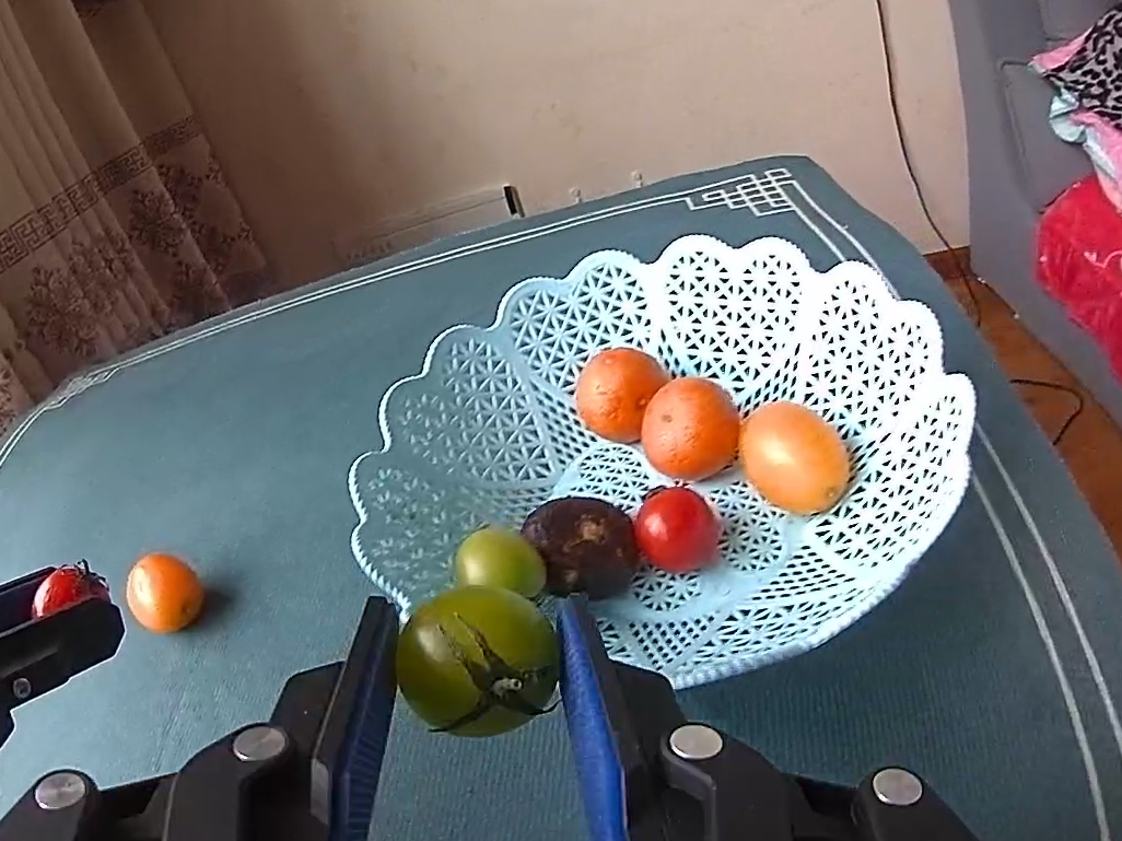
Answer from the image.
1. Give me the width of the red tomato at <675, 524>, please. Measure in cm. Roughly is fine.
Roughly 3 centimeters.
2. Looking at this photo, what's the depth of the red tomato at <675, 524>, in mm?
About 213 millimeters.
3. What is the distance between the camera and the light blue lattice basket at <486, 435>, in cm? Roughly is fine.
29 centimeters or so.
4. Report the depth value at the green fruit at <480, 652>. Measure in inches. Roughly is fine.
About 4 inches.
